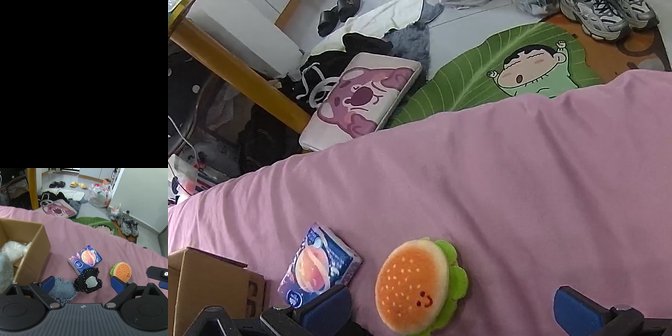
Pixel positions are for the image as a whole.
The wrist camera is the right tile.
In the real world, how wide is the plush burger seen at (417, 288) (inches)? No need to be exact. 2 inches
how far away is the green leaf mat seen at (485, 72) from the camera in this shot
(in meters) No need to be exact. 0.84 meters
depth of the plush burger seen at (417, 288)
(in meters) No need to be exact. 0.17 meters
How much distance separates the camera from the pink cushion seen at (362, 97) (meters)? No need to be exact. 0.87 meters
